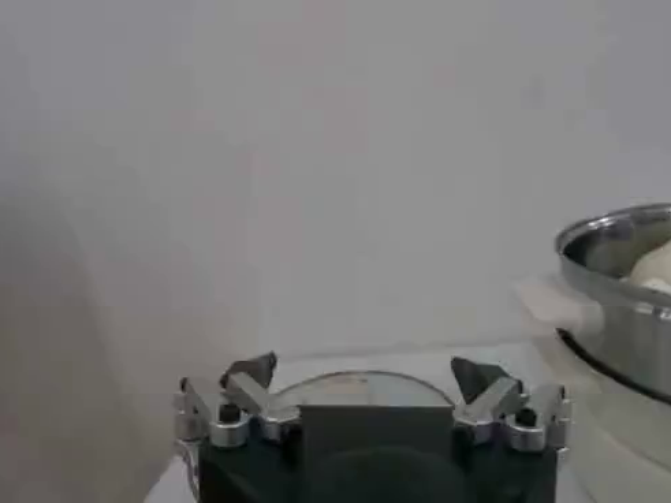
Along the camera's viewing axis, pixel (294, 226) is 0.669 metres out.
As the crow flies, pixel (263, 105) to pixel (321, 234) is 0.198 metres.
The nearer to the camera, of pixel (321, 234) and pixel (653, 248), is pixel (653, 248).
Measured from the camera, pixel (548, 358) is 0.377 metres away.
